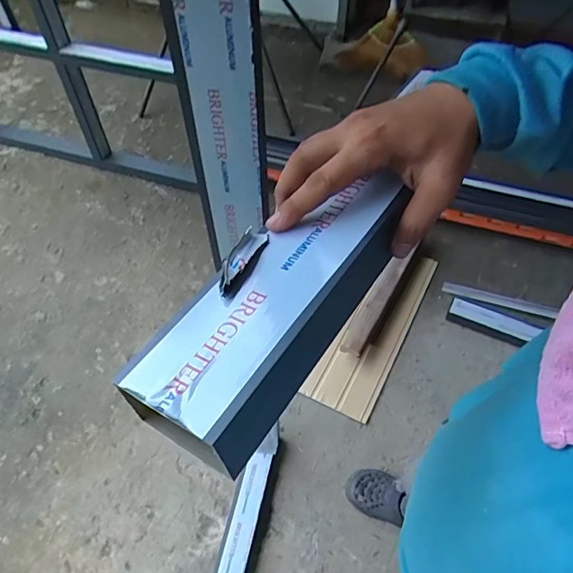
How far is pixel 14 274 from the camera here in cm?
178.5

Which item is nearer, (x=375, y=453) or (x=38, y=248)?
(x=375, y=453)

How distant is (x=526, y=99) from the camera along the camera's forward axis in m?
0.32

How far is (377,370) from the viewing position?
151.7 cm

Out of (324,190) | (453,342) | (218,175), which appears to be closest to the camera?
(324,190)

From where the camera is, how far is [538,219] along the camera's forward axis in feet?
5.37

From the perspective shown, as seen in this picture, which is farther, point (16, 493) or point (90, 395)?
point (90, 395)

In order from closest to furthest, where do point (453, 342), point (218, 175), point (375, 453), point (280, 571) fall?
1. point (218, 175)
2. point (280, 571)
3. point (375, 453)
4. point (453, 342)

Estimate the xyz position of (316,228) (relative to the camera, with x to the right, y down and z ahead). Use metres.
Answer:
(0.020, -0.040, 0.323)

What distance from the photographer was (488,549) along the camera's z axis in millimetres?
292

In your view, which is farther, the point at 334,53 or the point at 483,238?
the point at 334,53

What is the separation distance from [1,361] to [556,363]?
1702 millimetres

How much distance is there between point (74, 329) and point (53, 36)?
1071 mm

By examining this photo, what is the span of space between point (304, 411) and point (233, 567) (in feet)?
1.47

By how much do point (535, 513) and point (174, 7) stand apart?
0.45m

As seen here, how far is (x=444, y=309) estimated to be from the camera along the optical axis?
5.425ft

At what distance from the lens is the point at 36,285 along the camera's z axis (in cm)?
177.0

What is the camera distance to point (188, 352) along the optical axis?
10.47 inches

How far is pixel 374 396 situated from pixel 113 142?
5.336 feet

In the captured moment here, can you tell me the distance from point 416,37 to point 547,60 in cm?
251.8

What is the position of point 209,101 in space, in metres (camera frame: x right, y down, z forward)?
(-0.074, -0.178, 0.457)

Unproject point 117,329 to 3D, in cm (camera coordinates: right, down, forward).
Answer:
(-57.3, 14.5, 161.1)

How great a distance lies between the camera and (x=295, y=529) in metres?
1.28
